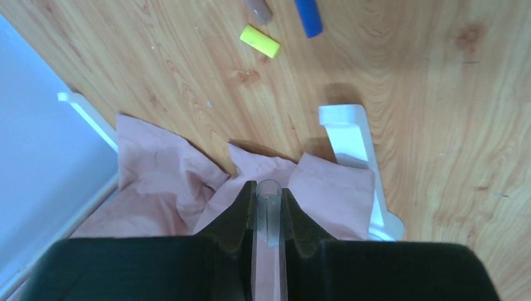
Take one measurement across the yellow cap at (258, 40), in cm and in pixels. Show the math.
Real size ≈ 3.1 cm
Edge pixels: (243, 31), (277, 52)
Apparent size = √((277 - 243)² + (52 - 31)²) = 40 px
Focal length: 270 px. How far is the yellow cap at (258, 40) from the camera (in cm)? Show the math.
Distance = focal length × real size / apparent size = 270 × 3.1 / 40 = 20.9 cm
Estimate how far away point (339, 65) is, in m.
0.199
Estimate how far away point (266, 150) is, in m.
0.328
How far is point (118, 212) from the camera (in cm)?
48.5
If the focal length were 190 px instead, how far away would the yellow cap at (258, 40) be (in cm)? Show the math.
Distance = focal length × real size / apparent size = 190 × 3.1 / 40 = 14.7 cm
